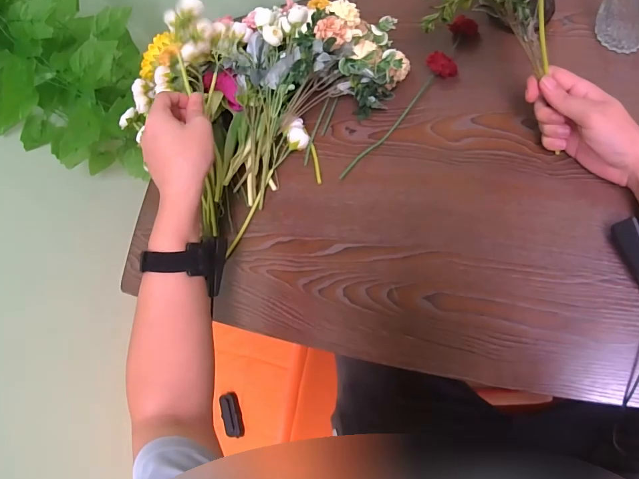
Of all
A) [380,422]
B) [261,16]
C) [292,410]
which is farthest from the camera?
[292,410]

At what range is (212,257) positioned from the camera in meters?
0.46

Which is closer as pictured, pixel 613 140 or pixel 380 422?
pixel 613 140

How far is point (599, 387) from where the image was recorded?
0.32 metres

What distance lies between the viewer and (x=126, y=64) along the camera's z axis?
0.75 metres

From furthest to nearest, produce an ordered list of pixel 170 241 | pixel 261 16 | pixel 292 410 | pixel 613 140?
pixel 292 410 → pixel 261 16 → pixel 170 241 → pixel 613 140

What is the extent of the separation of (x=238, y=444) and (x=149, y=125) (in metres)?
0.77

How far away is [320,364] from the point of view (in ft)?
3.04

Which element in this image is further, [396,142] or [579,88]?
[396,142]

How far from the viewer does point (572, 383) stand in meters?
0.33

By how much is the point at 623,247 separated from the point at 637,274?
3.2 centimetres

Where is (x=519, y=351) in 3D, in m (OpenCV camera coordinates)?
(0.199, 0.111, 0.365)

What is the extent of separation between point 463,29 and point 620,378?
47.2 centimetres

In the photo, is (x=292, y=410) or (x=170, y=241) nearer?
(x=170, y=241)

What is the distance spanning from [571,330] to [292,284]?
0.33 metres

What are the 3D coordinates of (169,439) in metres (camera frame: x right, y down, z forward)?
(-0.137, 0.172, 0.314)

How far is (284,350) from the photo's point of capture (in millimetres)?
906

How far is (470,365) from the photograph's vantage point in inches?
15.10

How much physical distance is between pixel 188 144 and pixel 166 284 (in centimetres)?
14.7

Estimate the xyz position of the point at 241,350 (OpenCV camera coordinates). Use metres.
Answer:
(-0.190, 0.260, 0.940)

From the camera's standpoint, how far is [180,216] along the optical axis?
0.41m

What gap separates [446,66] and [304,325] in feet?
1.22

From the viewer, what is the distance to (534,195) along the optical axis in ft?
1.31
